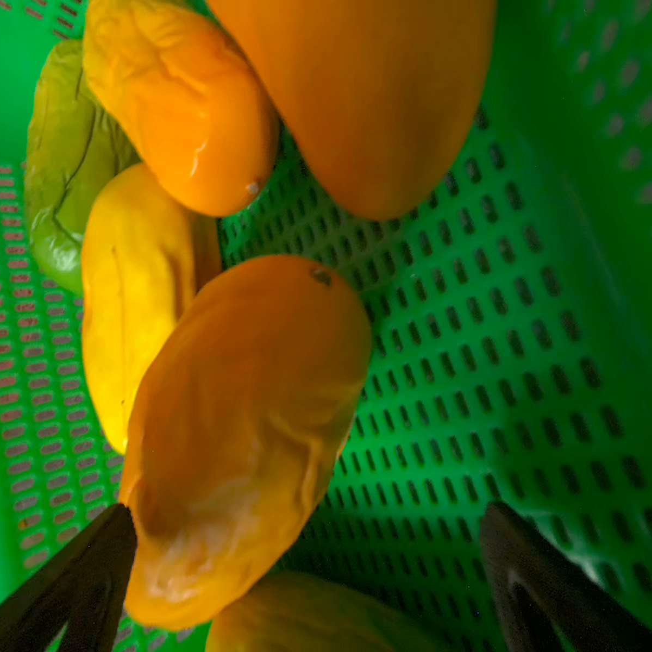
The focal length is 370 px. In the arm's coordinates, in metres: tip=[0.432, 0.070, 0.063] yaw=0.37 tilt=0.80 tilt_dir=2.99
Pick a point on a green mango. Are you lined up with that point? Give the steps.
Green mango: at (80, 148)
Going straight down, the gripper lands at: (318, 521)
Gap right in the image: about -0.136 m
Gap up in the image: about 0.116 m
Image right, in the arm's axes = (cos(yaw), sin(yaw)) = (cos(0.37), sin(0.37)) = (0.932, 0.362)
Image up, in the arm's axes = (-sin(yaw), cos(yaw)) = (-0.362, 0.932)
Move = gap right * image right + gap up * image up = -0.136 * (0.932, 0.362) + 0.116 * (-0.362, 0.932) = (-0.169, 0.059) m
Target = tip + move = (0.432, 0.070) + (-0.169, 0.059) = (0.263, 0.129) m
Distance to move = sqrt((-0.169)^2 + 0.059^2) = 0.179 m
Lined up (within 0.02 m)? 0.179 >= 0.02, so no
